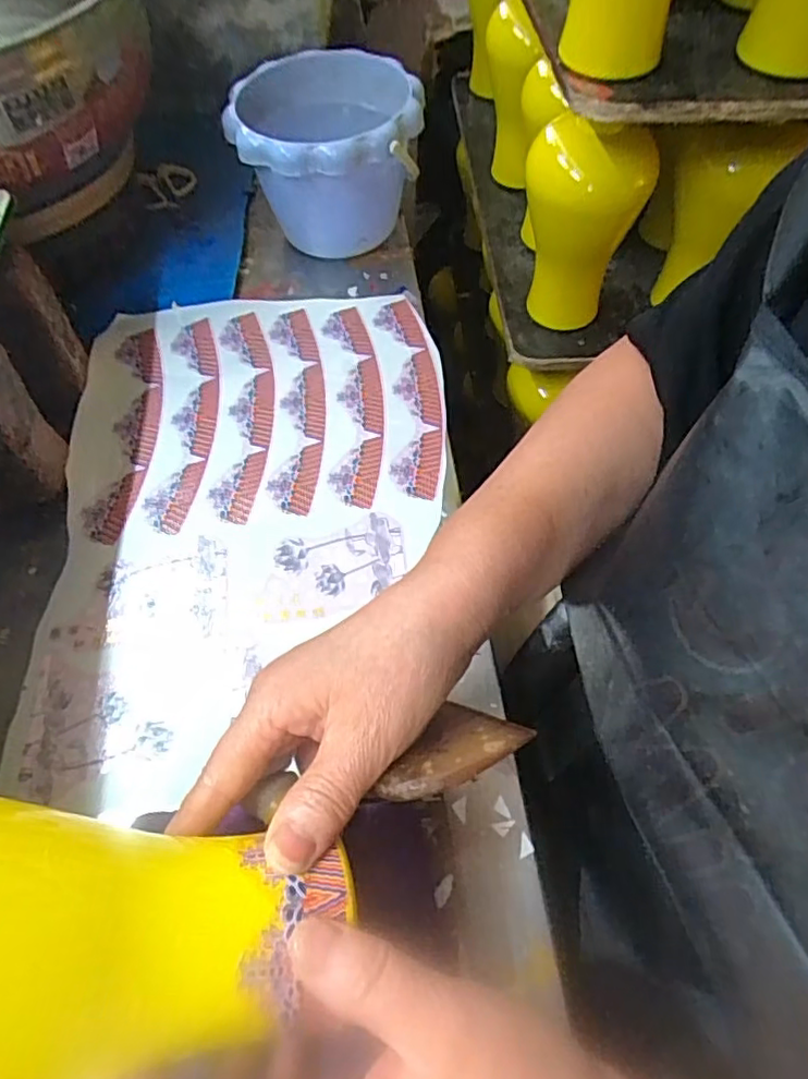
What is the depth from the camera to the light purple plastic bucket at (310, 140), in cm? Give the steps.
Edges: (322, 49), (322, 260)
Actual size across the line of sight ~ 18.2 cm
Apparent size = 260 - 49 = 211 px
Focal length ~ 650 px
Depth = focal length * actual size / apparent size = 650 * 18.2 / 211 = 56.1 cm
